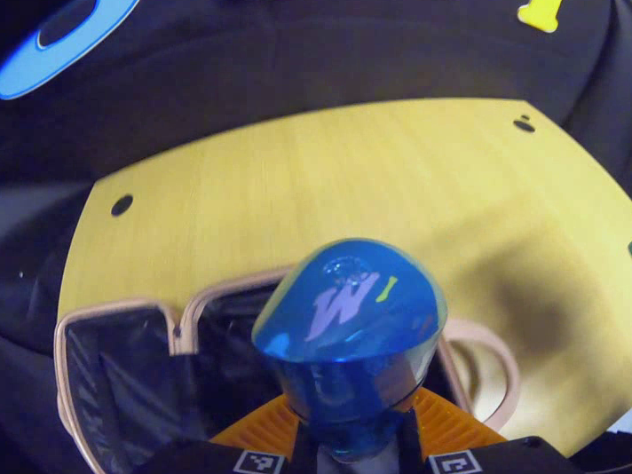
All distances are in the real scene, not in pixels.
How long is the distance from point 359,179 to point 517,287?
282 mm

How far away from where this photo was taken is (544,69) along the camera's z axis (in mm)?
409

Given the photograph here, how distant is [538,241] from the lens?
31.2 centimetres

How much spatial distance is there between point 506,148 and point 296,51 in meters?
0.430

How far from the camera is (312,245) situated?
0.356m

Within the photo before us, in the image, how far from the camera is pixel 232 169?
462 mm

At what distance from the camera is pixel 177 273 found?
35.2 centimetres

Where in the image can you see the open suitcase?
(121,374)

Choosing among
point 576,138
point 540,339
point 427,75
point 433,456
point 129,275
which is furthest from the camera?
point 576,138

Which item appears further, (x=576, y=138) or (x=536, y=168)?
(x=576, y=138)

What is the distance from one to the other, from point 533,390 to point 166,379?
1.282 ft

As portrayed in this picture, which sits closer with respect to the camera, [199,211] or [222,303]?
[222,303]

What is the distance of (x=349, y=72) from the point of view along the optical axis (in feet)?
1.415

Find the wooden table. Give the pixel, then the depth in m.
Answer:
(369,187), 0.403 m

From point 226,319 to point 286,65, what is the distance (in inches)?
17.11

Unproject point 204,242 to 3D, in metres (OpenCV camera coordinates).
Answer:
(-0.156, 0.007, 0.376)

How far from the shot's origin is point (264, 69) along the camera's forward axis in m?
0.391

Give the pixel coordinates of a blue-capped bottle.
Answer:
[350,334]

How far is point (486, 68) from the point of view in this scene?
431mm

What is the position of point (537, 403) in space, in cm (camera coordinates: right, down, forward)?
(23.9, 21.1, 19.0)
